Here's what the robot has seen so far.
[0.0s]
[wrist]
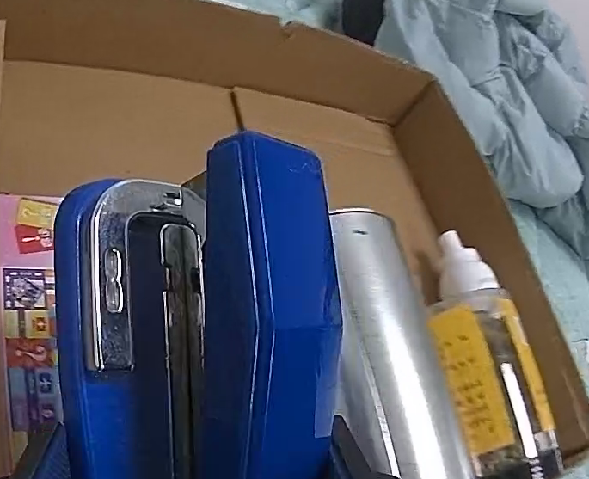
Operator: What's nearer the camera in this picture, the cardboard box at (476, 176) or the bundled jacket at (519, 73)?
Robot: That's the cardboard box.
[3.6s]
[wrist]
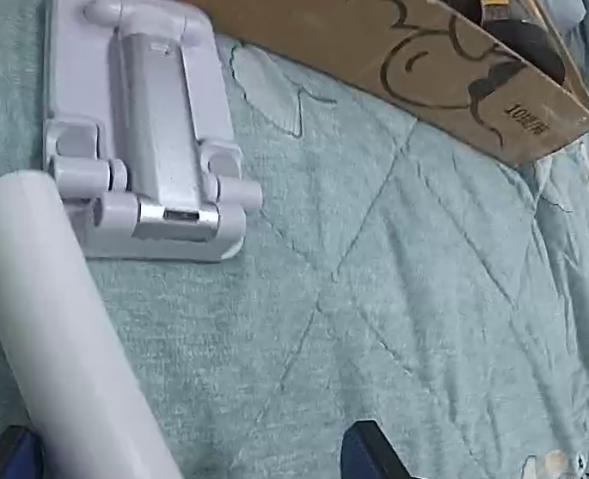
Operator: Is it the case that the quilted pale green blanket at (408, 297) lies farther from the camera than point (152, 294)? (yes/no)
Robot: yes
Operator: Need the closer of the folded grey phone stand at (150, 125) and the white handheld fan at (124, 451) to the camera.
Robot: The white handheld fan is closest.
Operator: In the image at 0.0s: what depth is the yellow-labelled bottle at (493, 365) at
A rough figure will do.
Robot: Around 259 mm.
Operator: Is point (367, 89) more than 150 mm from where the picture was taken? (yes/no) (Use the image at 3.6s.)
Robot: yes
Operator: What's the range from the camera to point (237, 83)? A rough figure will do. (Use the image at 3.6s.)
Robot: About 206 mm from the camera.
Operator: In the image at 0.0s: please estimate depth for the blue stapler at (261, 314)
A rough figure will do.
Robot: Roughly 98 mm.
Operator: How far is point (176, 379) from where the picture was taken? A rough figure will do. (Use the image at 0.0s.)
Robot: The depth is 116 mm.
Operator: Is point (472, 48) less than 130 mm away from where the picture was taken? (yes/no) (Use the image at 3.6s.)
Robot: no
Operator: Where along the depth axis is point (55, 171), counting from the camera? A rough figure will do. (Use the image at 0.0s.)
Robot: 280 mm.
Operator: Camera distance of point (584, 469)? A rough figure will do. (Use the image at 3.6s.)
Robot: 270 mm.
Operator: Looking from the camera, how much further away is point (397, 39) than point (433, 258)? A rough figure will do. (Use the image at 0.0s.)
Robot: Roughly 89 mm.
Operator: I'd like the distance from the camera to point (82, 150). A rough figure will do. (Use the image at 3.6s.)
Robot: 139 mm from the camera.
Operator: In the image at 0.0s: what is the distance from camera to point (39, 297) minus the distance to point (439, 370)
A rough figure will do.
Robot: Looks like -41 mm.
